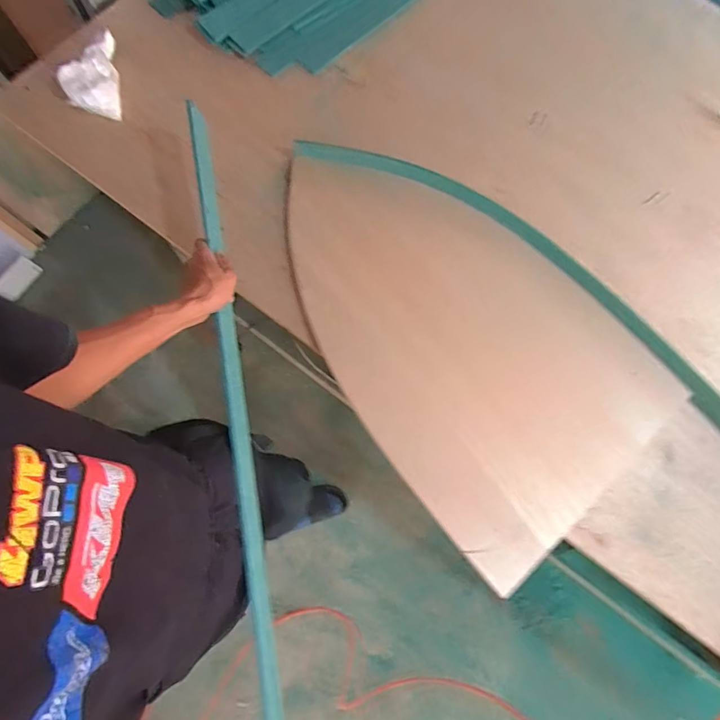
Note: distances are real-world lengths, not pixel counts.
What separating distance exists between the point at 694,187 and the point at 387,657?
1446 mm

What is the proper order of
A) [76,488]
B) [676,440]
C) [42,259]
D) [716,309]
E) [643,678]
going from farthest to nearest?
[42,259], [643,678], [716,309], [676,440], [76,488]

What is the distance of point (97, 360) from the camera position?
477mm

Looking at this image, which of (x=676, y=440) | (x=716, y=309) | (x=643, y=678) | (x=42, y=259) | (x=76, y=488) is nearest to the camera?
(x=76, y=488)

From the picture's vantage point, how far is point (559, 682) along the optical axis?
1.311m

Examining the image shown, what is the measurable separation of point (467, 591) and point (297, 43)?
1.544 meters

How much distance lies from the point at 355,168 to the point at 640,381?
0.612 metres

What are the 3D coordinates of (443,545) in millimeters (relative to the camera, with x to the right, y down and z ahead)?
(274, 610, 1394)

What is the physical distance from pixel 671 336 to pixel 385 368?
1.687 feet

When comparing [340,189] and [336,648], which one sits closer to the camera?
[340,189]

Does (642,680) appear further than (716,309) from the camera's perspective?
Yes

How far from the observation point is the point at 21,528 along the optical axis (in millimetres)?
223

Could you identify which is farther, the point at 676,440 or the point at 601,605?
the point at 601,605

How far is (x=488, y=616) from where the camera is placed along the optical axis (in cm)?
133.7

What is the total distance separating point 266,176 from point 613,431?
0.756 metres

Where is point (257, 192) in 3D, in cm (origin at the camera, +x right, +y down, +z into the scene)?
(-19.2, -31.3, 78.9)

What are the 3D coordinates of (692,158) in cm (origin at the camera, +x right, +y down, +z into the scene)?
(65.3, -39.7, 83.2)

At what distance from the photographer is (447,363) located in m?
0.735

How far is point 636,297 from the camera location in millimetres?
775

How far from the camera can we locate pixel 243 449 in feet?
2.090

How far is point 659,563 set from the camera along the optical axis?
656 mm

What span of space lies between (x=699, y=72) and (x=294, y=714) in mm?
1882

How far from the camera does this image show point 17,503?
0.735 ft
